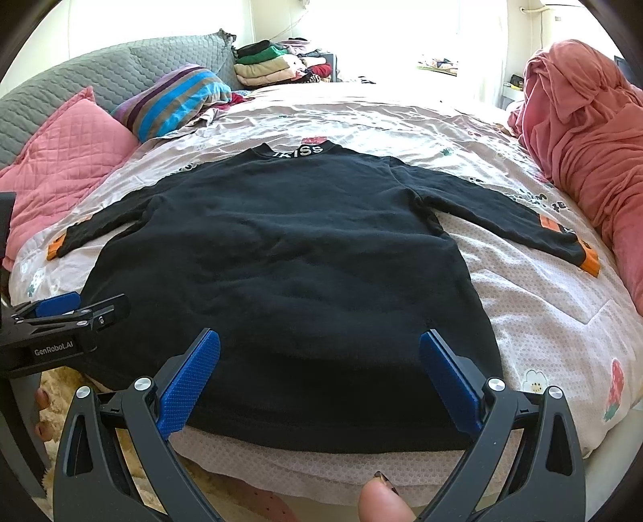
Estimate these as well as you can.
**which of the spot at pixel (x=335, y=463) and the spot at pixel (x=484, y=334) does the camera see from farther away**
The spot at pixel (x=484, y=334) is the farther one.

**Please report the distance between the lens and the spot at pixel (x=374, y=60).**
About 78.8 inches.

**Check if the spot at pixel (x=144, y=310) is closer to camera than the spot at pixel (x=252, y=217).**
Yep

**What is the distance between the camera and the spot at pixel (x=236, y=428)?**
About 5.2 inches.

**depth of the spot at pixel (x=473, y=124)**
It's 23.7 inches away.

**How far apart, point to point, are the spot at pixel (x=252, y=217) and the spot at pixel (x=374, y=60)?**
Roughly 113.7 inches.

